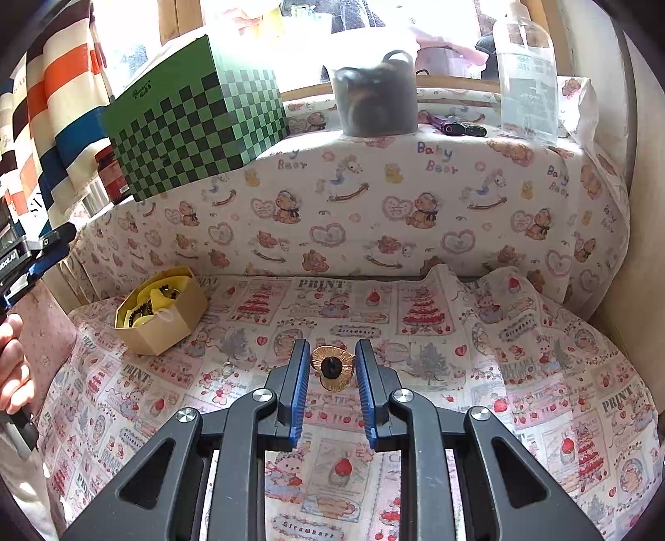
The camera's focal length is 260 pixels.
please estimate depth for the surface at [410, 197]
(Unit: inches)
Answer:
~8.5 inches
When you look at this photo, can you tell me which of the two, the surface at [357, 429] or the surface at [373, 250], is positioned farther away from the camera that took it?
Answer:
The surface at [373, 250]
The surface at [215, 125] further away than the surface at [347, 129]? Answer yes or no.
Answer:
No
